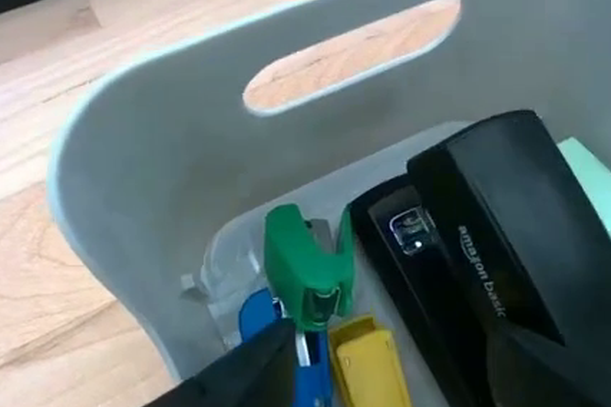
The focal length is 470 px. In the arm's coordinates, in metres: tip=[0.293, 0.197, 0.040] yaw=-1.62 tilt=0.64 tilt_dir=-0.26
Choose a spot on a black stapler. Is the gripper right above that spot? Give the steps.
Black stapler: at (485, 277)
Spot straight below the gripper: (370, 340)
Error right in the image ≈ 0.019 m
Error up in the image ≈ 0.012 m
Image right, in the arm's axes = (cos(yaw), sin(yaw)) = (cos(-1.62), sin(-1.62)) = (-0.049, -0.999)
Image up, in the arm's axes = (-sin(yaw), cos(yaw)) = (0.999, -0.049)
Move = error right × image right + error up × image up = 0.019 × (-0.049, -0.999) + 0.012 × (0.999, -0.049) = (0.011, -0.020) m
Target = tip + move = (0.293, 0.197) + (0.011, -0.020) = (0.304, 0.177) m
Length of the move = √(0.011² + (-0.020)²) = 0.023 m
Lined up (within 0.02 m)? 0.023 ≥ 0.02, so no
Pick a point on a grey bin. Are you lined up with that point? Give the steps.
Grey bin: at (98, 205)
Spot straight below the gripper: (370, 340)
Error right in the image ≈ -0.059 m
Error up in the image ≈ 0.020 m
Image right, in the arm's axes = (cos(yaw), sin(yaw)) = (cos(-1.62), sin(-1.62)) = (-0.049, -0.999)
Image up, in the arm's axes = (-sin(yaw), cos(yaw)) = (0.999, -0.049)
Move = error right × image right + error up × image up = -0.059 × (-0.049, -0.999) + 0.020 × (0.999, -0.049) = (0.023, 0.058) m
Target = tip + move = (0.293, 0.197) + (0.023, 0.058) = (0.316, 0.255) m
Length of the move = √(0.023² + 0.058²) = 0.062 m
Lined up (within 0.02 m)? 0.062 ≥ 0.02, so no
